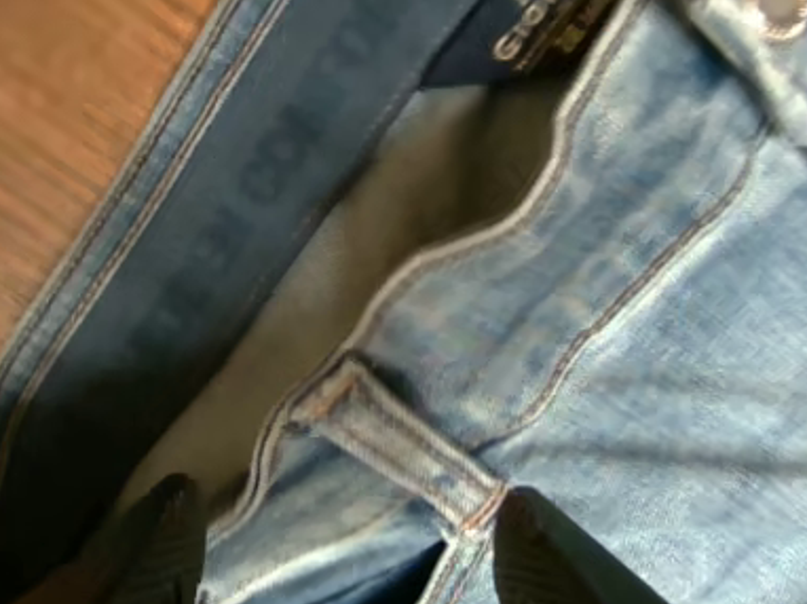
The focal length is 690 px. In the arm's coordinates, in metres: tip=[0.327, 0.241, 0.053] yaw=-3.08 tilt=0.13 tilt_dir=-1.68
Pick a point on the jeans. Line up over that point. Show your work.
Jeans: at (702, 343)
Where the gripper would land: (345, 371)
Gap right in the picture: about 0.080 m
Gap up in the picture: about -0.001 m
Picture right, in the arm's axes = (cos(yaw), sin(yaw)) = (cos(-3.08), sin(-3.08)) = (-0.998, -0.062)
Picture up, in the arm's axes = (-sin(yaw), cos(yaw)) = (0.062, -0.998)
Move = gap right * picture right + gap up * picture up = 0.080 * (-0.998, -0.062) + (-0.001) * (0.062, -0.998) = (-0.080, -0.004) m
New position = tip + move = (0.327, 0.241) + (-0.080, -0.004) = (0.247, 0.237) m
Distance to move = sqrt((-0.080)^2 + (-0.004)^2) = 0.080 m
Lined up to begin with (within 0.02 m)? 0.080 >= 0.02, so no
